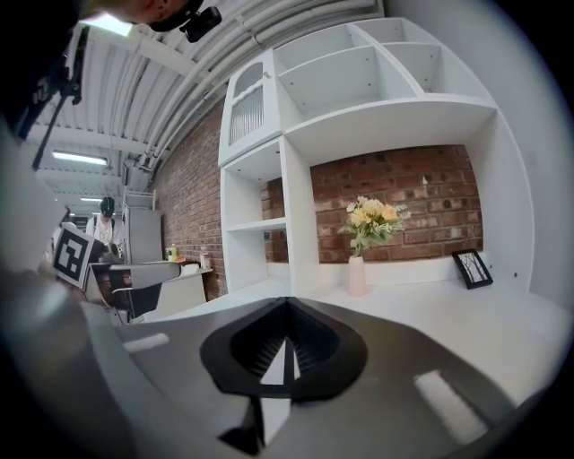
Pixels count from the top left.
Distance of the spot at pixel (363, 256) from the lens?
~51.7cm
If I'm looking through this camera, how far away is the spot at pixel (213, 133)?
~106.3cm
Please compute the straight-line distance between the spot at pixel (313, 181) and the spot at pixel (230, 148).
~38.4cm
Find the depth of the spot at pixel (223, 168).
~47.3cm
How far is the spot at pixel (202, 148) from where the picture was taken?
~114.4cm
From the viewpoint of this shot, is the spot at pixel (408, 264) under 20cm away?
no
